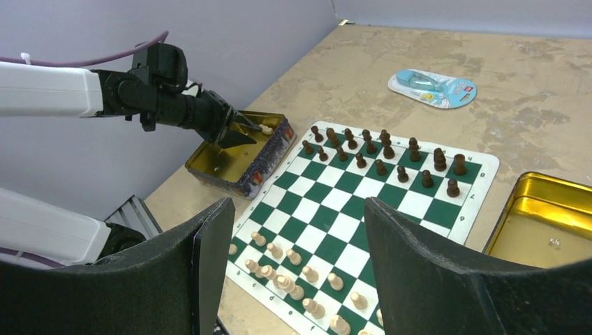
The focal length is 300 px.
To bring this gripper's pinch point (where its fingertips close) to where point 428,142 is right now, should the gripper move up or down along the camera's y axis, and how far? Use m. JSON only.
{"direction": "up", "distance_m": 0.062}

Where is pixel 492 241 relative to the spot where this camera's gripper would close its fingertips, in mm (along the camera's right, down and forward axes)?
(207, 60, 174)

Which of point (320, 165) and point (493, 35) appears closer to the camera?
point (320, 165)

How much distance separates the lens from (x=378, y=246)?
0.401ft

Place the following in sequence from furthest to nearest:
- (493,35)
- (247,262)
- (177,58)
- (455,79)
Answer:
(493,35)
(455,79)
(177,58)
(247,262)

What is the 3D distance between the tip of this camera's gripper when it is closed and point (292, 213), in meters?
0.350

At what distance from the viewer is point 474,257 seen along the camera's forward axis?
2.97 inches

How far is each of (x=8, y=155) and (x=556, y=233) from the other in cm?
84.2

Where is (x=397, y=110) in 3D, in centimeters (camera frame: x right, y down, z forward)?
(17.4, -11.3, 55.1)

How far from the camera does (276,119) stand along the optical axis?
60.2 cm

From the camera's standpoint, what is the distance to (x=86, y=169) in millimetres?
628

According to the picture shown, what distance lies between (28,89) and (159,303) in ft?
1.277

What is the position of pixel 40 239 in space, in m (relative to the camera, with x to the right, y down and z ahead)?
(-0.297, 0.076, 0.341)

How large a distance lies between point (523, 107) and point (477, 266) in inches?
19.76

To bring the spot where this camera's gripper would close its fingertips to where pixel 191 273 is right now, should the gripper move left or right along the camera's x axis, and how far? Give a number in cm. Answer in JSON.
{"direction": "left", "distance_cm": 3.2}

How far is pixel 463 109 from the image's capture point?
1.620 ft

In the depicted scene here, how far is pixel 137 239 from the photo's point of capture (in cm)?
43.0

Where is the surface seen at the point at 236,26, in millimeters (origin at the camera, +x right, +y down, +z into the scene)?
(-155, -347, 714)

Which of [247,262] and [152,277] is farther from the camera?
[247,262]

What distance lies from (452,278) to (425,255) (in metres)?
0.015

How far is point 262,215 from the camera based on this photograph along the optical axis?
518mm

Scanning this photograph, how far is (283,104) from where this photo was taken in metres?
0.714

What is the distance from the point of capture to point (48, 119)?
0.557 m

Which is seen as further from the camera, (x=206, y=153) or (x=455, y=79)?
(x=206, y=153)

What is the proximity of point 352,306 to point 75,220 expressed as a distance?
35.5 centimetres

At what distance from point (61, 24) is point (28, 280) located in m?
0.667

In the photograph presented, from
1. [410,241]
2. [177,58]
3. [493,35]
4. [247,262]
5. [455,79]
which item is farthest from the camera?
[493,35]
